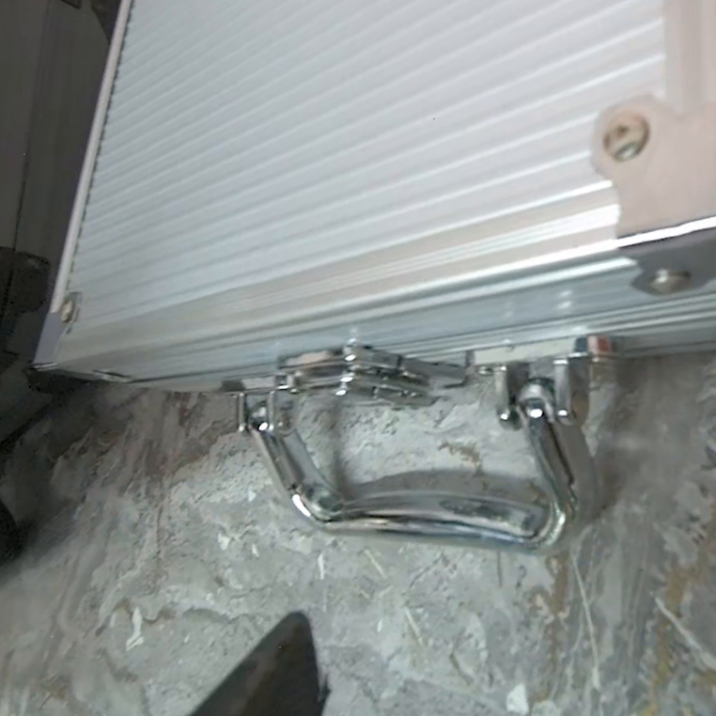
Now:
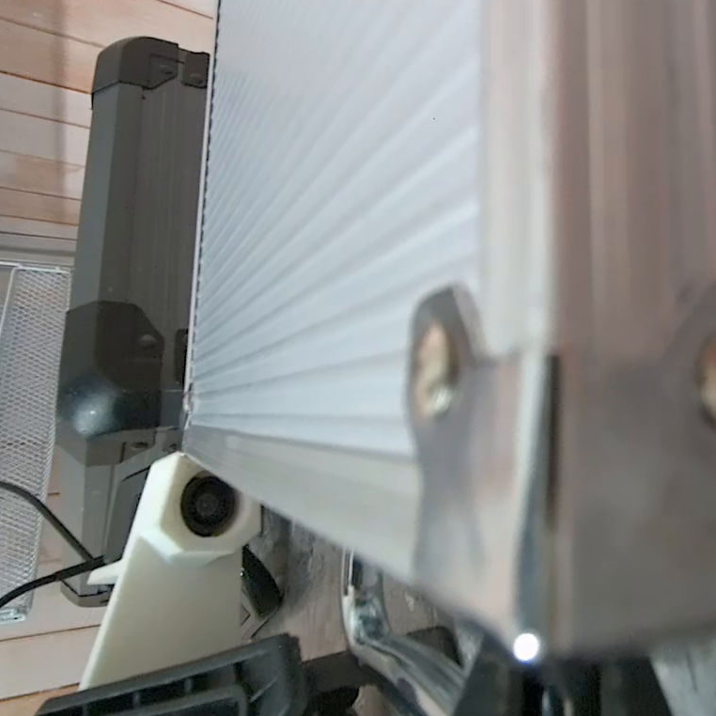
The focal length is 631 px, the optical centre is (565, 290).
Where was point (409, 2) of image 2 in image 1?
[457, 127]
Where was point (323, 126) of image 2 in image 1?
[339, 156]
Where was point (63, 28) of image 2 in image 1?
out of view
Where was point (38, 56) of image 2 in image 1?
out of view
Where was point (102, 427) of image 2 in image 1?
out of view
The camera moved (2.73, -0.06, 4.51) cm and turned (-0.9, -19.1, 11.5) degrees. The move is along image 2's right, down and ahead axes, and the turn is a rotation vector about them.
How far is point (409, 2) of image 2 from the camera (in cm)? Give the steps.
Same point in image 1: (457, 127)
Lens distortion: small, but non-square pixels can throw off triangulation
Depth ≈ 6.1 cm
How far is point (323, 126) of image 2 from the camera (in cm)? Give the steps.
Same point in image 1: (339, 156)
Lens distortion: small, but non-square pixels can throw off triangulation
Depth ≈ 8.7 cm
